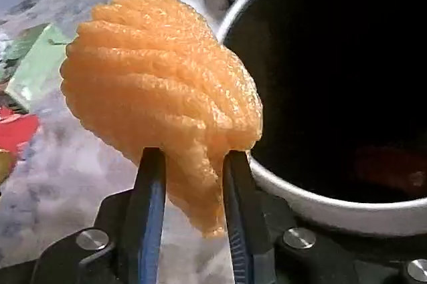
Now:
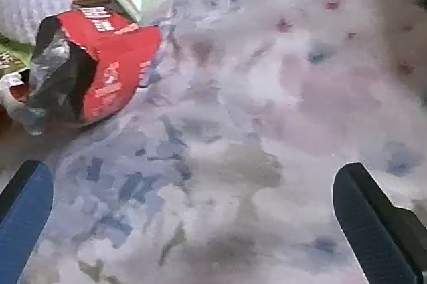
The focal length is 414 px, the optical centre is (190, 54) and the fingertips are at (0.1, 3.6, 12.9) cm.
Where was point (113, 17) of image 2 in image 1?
[2, 109]
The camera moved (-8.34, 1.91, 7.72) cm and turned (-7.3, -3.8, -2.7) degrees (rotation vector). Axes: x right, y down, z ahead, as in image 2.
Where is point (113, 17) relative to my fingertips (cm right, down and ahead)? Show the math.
Same point in image 1: (2, 109)
Lens distortion: too large to triangulate
Estimated depth ~ 22.8 cm
Right of the camera = (x - centre x) * depth / focal length = (113 - 190) * 22.8 / 414 = -4.2 cm
Down from the camera = (y - centre y) * depth / focal length = (17 - 54) * 22.8 / 414 = -2.0 cm
From the fingertips = (right, down, depth) - fingertips = (-4.2, -2.0, 22.8) - (0.1, 3.6, 12.9) = (-4.3, -5.6, 9.9) cm
Between the fingers? no
